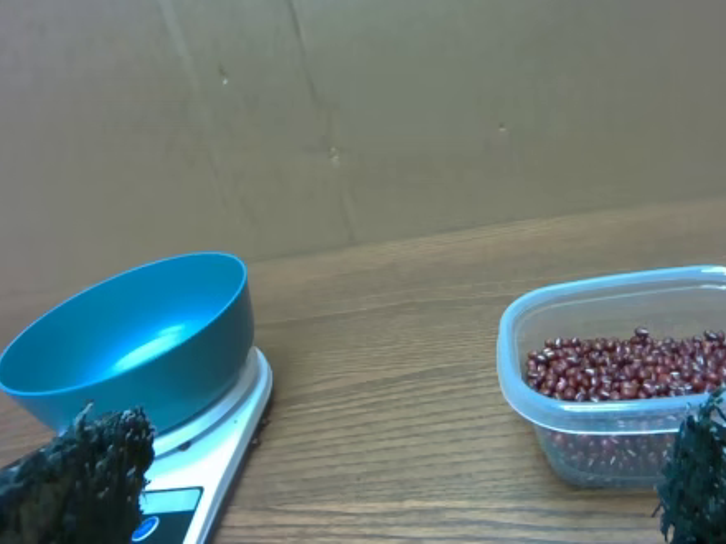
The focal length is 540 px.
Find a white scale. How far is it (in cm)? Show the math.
Location: (200, 452)
Edge pixels: (169, 433), (239, 465)
Apparent size = √((239 − 169)² + (465 − 433)²) = 77 px
True size ≈ 5.1 cm
Distance from the camera = focal length × true size ÷ apparent size = 540 × 5.1 ÷ 77 = 35.8 cm
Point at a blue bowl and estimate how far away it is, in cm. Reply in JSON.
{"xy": [142, 343], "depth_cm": 44.1}
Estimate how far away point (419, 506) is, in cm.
30.3
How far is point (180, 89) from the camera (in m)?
0.595
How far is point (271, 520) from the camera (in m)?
0.316
